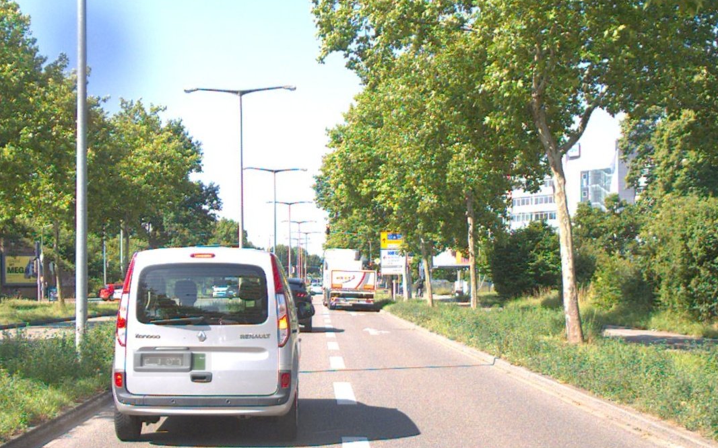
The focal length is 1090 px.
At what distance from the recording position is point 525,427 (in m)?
11.4

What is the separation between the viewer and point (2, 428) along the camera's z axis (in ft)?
29.7

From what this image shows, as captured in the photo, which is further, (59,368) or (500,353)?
(500,353)

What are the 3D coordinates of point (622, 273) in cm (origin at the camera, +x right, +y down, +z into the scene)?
(1075, 194, 4532)

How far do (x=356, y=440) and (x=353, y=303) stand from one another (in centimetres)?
5020

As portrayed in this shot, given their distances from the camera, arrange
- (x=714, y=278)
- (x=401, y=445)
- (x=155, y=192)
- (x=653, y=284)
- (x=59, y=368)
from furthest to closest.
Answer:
(x=155, y=192) → (x=653, y=284) → (x=714, y=278) → (x=59, y=368) → (x=401, y=445)

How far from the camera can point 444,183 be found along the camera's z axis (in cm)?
3903

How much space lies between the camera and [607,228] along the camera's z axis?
3112 inches

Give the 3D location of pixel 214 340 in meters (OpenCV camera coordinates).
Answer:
(-1.24, 0.96, 9.25)

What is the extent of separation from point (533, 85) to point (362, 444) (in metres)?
15.2

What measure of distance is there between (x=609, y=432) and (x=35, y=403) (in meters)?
5.76

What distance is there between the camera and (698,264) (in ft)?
114

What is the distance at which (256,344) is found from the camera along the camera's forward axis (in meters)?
9.59

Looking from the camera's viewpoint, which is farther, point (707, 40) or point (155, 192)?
point (155, 192)

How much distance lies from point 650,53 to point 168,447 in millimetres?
15514

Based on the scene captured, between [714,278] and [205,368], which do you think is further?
[714,278]

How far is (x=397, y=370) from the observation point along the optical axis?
18812 millimetres

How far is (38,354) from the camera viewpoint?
1356cm

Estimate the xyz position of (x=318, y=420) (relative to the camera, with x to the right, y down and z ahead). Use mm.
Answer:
(-443, 2059, 11863)

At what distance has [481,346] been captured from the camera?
77.3ft

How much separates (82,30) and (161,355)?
867 cm

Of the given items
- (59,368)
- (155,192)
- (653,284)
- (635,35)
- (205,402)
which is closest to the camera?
(205,402)

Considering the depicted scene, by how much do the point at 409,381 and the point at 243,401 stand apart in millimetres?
7940
